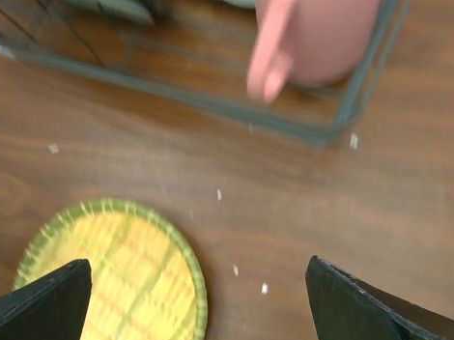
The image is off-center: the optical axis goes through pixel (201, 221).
### Report x, y, z in millimetres for the pink mug, relative to the camera, with axes x right, y forward, z up.
(69, 228, 118)

